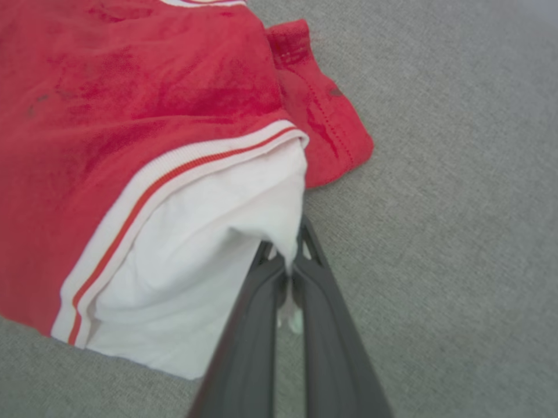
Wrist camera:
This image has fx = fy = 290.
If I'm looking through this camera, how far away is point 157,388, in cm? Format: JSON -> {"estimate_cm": 14.5}
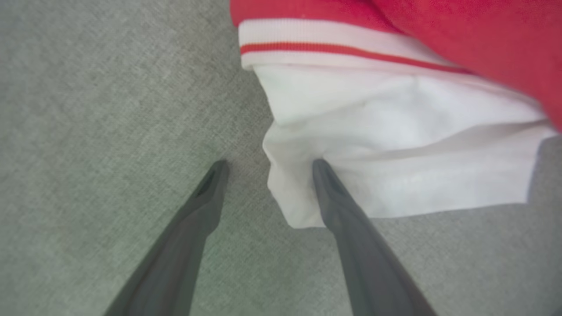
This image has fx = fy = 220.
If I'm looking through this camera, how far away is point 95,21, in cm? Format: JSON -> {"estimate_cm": 8.5}
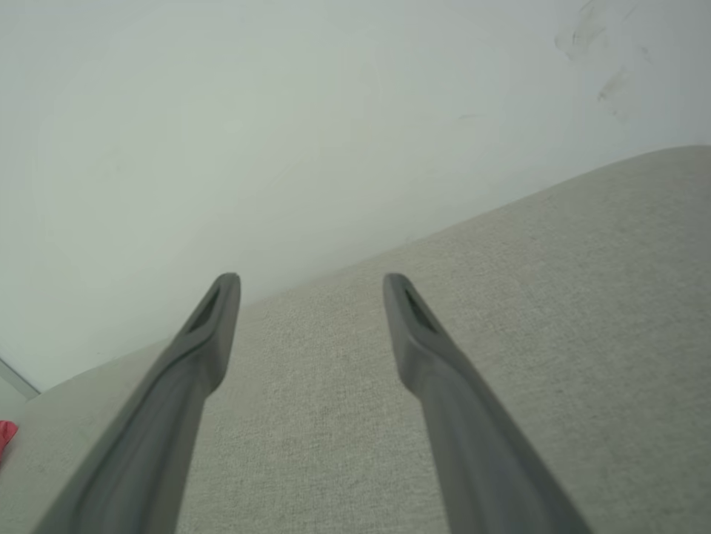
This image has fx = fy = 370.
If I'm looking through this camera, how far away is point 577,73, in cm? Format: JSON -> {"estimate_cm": 53.6}
